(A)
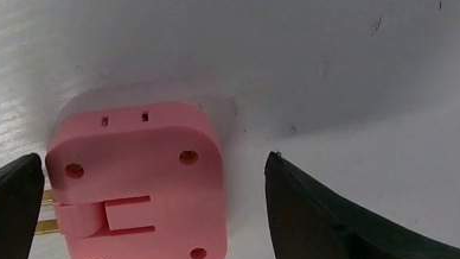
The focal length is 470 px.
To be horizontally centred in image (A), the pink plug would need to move right.
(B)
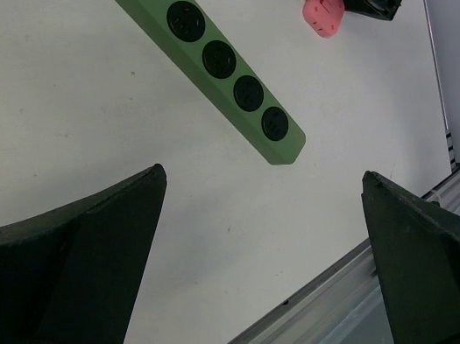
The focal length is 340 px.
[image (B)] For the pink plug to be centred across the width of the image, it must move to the left.
